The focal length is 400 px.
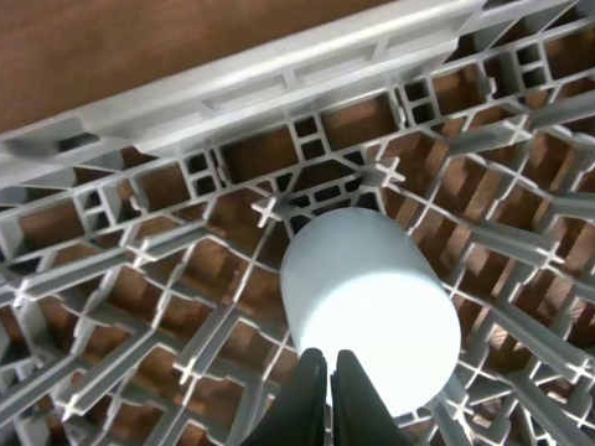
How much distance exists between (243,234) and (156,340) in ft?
0.271

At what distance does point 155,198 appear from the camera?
0.255 m

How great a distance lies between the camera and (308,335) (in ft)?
0.449

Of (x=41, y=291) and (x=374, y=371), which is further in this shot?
(x=41, y=291)

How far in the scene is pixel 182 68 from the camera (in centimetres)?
25.4

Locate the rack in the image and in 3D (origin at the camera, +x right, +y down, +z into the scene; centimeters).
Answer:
(306, 87), at (0.5, -6.3, 18.8)

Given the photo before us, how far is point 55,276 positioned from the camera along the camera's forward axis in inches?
7.45

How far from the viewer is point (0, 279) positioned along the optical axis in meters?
0.253

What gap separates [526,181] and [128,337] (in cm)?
24.6

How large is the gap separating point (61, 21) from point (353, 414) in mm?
291

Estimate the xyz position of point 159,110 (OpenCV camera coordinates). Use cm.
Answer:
(-5.2, -4.3, 15.7)

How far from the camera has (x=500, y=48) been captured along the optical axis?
8.73 inches

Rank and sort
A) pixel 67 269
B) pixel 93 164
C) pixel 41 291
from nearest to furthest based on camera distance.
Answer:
pixel 41 291 < pixel 67 269 < pixel 93 164

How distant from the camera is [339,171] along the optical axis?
0.800ft

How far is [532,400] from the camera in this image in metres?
0.226

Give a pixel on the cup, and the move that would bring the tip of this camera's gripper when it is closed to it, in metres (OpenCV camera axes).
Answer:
(356, 285), offset (0.013, -0.013, 0.041)

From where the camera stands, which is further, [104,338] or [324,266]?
[104,338]

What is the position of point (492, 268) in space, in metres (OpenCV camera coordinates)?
(0.126, 0.029, 0.249)

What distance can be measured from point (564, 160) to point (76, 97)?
1.015ft
